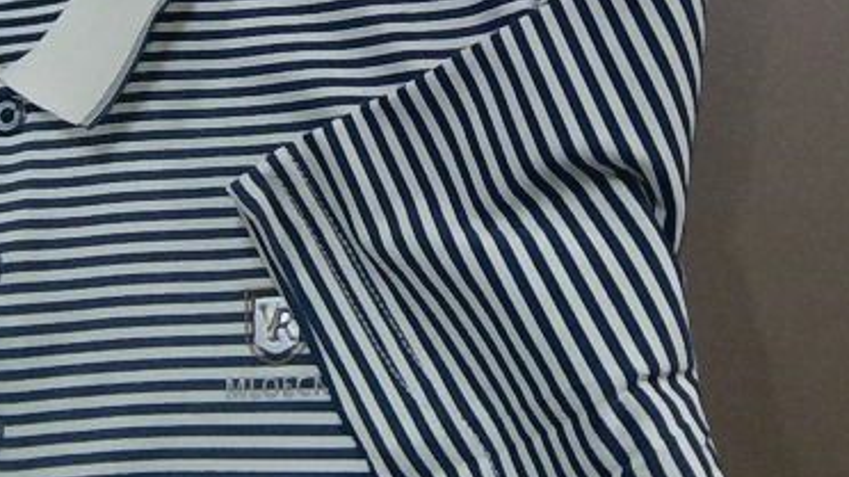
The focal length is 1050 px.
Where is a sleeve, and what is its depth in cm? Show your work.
Location: (471, 236)
Endpoints: (278, 281), (678, 246)
Size in pixels = √((678 − 278)² + (281 − 246)²) = 402 px
True size ≈ 11.2 cm
Depth = focal length × true size / size in pixels = 1050 × 11.2 / 402 = 29.3 cm
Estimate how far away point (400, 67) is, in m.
0.310
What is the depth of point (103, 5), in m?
0.341
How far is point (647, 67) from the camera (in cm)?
27.6
